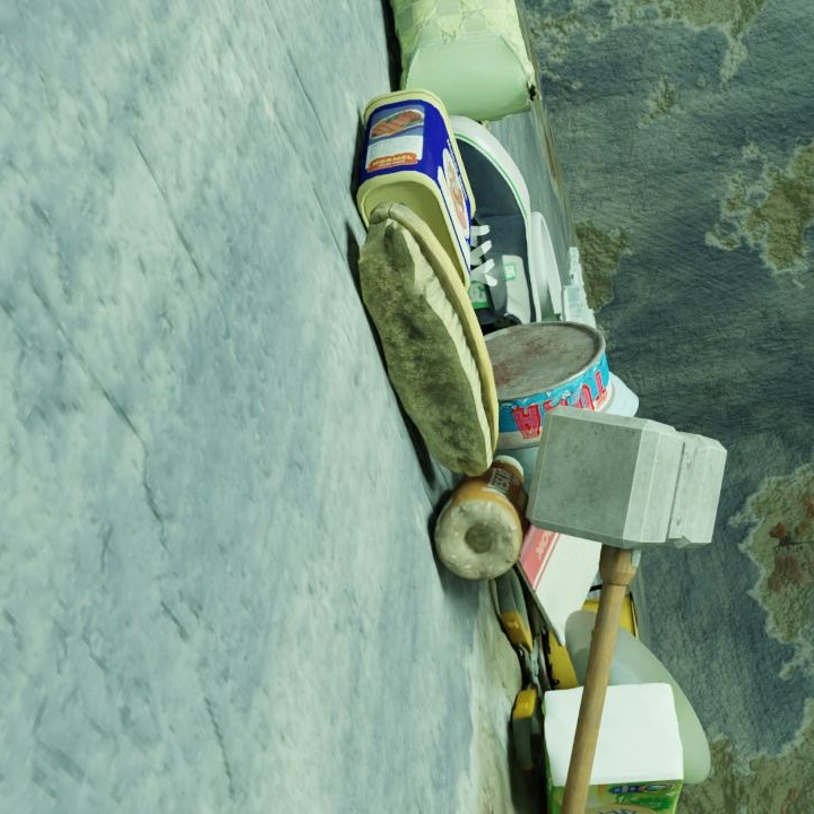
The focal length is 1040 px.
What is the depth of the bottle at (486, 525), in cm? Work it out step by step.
Endpoints: (495, 456), (495, 578)
True size ≈ 8.8 cm
Size in the image = 578 - 456 = 122 px
Depth = focal length · true size / size in the image = 1040 · 8.8 / 122 = 75.0 cm
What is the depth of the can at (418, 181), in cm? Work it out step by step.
Endpoints: (380, 96), (467, 289)
True size ≈ 14.3 cm
Size in the image = √((467 - 380)² + (289 - 96)²) = 212 px
Depth = focal length · true size / size in the image = 1040 · 14.3 / 212 = 70.2 cm
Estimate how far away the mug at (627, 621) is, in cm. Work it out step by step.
Endpoints: (550, 675), (634, 601)
True size ≈ 11.8 cm
Size in the image = √((634 - 550)² + (675 - 601)²) = 112 px
Depth = focal length · true size / size in the image = 1040 · 11.8 / 112 = 109.6 cm
